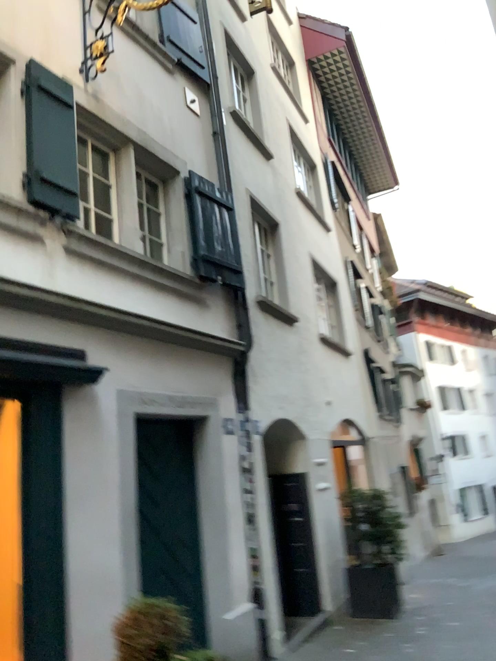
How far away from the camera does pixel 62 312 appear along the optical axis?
3.83 m

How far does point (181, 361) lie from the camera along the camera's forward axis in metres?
4.96

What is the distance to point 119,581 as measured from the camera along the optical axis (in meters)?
3.79

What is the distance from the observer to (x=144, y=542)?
4.02m

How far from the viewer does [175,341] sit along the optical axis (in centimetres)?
494

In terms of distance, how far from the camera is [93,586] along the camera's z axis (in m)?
3.60

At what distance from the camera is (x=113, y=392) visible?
4.12m

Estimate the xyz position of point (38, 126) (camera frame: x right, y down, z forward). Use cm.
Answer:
(-149, -141, 397)

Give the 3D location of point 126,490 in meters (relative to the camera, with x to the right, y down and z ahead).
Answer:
(-0.88, 1.22, 4.06)

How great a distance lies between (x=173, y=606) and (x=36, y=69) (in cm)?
381

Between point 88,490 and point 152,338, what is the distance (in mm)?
1410

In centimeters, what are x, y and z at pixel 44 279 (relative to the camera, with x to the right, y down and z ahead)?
(-137, -30, 374)

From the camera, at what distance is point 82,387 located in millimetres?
3854

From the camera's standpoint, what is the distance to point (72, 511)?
3.58m

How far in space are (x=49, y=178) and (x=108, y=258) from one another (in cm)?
77
